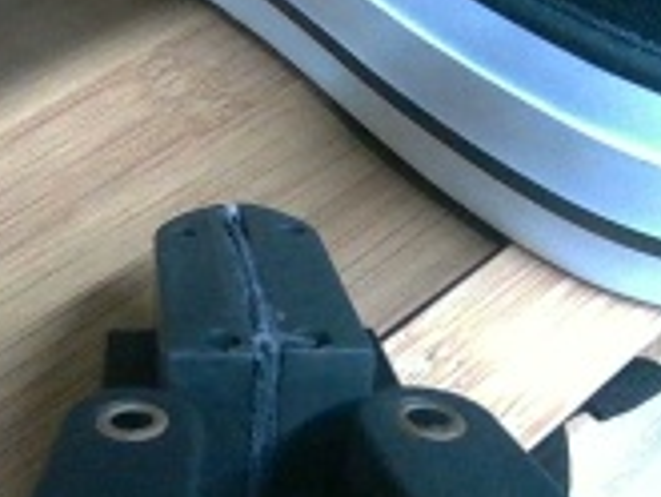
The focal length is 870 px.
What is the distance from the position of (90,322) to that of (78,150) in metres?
0.030

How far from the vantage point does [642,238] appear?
114 mm

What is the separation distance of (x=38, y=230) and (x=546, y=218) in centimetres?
6.8

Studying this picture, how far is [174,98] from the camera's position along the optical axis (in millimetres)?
135

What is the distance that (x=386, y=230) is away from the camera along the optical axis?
0.415 feet

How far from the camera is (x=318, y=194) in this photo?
0.129 m

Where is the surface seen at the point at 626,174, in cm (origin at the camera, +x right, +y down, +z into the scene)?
(3.3, -0.8, 10.9)

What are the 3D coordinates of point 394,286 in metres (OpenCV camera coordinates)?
(0.008, 0.005, 0.121)

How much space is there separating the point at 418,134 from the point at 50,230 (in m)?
0.053

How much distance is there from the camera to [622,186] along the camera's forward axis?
0.110 metres

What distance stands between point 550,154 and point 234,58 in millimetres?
54

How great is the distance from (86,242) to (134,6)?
0.049m

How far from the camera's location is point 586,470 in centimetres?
31.4

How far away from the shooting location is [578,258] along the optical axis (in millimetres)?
121

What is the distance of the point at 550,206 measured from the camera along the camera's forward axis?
0.118 m

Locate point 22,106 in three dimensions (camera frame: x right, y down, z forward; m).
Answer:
(-0.048, -0.022, 0.130)

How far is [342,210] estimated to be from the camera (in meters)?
0.128

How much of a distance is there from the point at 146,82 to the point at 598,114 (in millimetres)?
67
